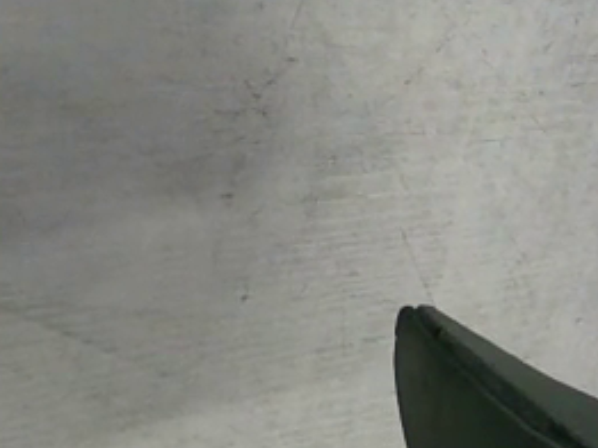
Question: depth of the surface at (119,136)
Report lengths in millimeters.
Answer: 166

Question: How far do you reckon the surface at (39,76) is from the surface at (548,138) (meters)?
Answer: 0.123

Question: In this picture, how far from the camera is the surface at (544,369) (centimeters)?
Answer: 26.2

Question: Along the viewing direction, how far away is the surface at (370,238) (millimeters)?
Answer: 208

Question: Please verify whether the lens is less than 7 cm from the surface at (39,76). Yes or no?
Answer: No

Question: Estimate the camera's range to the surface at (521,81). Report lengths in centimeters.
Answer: 20.8

